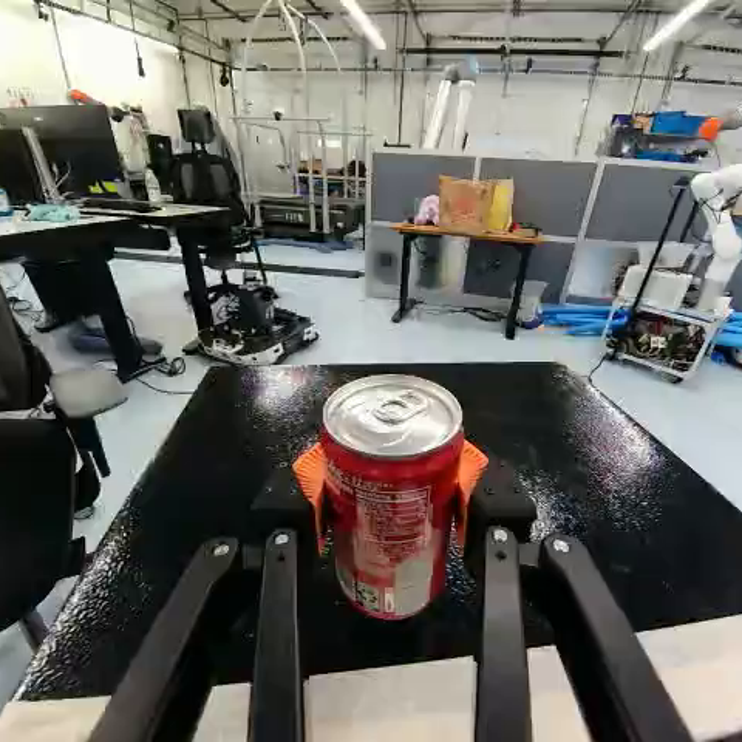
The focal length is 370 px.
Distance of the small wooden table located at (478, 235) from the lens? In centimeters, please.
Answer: Approx. 229.7 centimeters.
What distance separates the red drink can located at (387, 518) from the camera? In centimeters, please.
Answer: Approx. 14.7 centimeters.
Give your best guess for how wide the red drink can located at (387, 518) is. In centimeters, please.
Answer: Approx. 5.1 centimeters.
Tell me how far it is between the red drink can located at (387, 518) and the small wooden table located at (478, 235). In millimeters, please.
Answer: Approx. 2427 millimeters.
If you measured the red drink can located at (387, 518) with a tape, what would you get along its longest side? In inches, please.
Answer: Approx. 4.6 inches.
